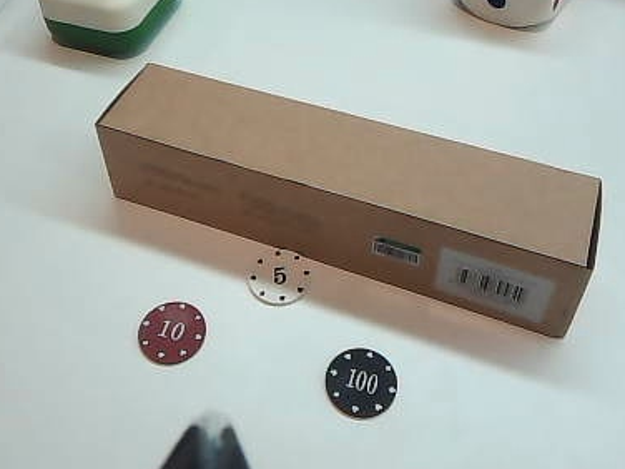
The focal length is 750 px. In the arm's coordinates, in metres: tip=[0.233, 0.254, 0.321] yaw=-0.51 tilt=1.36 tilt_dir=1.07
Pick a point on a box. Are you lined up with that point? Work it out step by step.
Box: at (487, 232)
Spot straight below the gripper: below the image
Gap right in the image ~ 0.101 m
Gap up in the image ~ 0.210 m
Image right, in the arm's axes = (cos(yaw), sin(yaw)) = (cos(-0.51), sin(-0.51)) = (0.873, -0.488)
Image up, in the arm's axes = (-sin(yaw), cos(yaw)) = (0.488, 0.873)
Move = gap right * image right + gap up * image up = 0.101 * (0.873, -0.488) + 0.210 * (0.488, 0.873) = (0.191, 0.134) m
Goal = tip + move = (0.233, 0.254) + (0.191, 0.134) = (0.424, 0.388) m
Length of the move = sqrt(0.191**2 + 0.134**2) = 0.233 m
Lined up (within 0.02 m)? 0.233 >= 0.02, so no
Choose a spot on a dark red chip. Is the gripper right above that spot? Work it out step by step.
Dark red chip: at (173, 328)
Spot straight below the gripper: below the image
Gap right in the image ~ -0.073 m
Gap up in the image ~ 0.194 m
Image right, in the arm's axes = (cos(yaw), sin(yaw)) = (cos(-0.51), sin(-0.51)) = (0.873, -0.488)
Image up, in the arm's axes = (-sin(yaw), cos(yaw)) = (0.488, 0.873)
Move = gap right * image right + gap up * image up = -0.073 * (0.873, -0.488) + 0.194 * (0.488, 0.873) = (0.031, 0.205) m
Goal = tip + move = (0.233, 0.254) + (0.031, 0.205) = (0.264, 0.459) m
Length of the move = sqrt(0.031**2 + 0.205**2) = 0.207 m
Lined up (within 0.02 m)? 0.207 >= 0.02, so no
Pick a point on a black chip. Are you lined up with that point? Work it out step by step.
Black chip: at (361, 378)
Spot straight below the gripper: below the image
Gap right in the image ~ 0.033 m
Gap up in the image ~ 0.164 m
Image right, in the arm's axes = (cos(yaw), sin(yaw)) = (cos(-0.51), sin(-0.51)) = (0.873, -0.488)
Image up, in the arm's axes = (-sin(yaw), cos(yaw)) = (0.488, 0.873)
Move = gap right * image right + gap up * image up = 0.033 * (0.873, -0.488) + 0.164 * (0.488, 0.873) = (0.109, 0.127) m
Goal = tip + move = (0.233, 0.254) + (0.109, 0.127) = (0.342, 0.381) m
Length of the move = sqrt(0.109**2 + 0.127**2) = 0.167 m
Lined up (within 0.02 m)? 0.167 >= 0.02, so no
